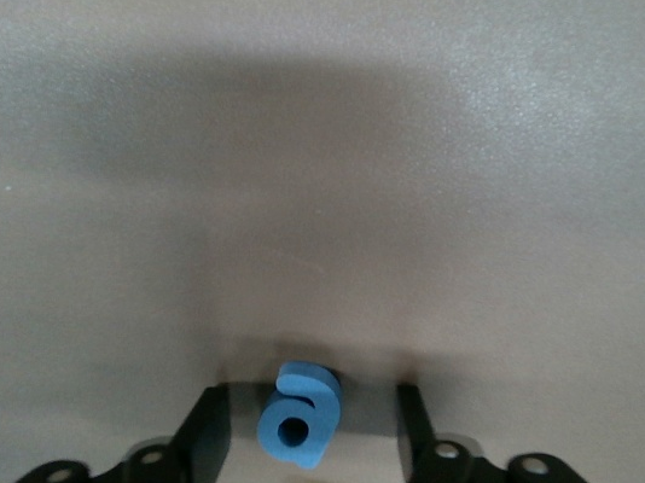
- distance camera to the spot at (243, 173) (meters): 0.13
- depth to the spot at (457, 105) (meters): 0.12
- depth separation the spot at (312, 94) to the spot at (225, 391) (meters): 0.03
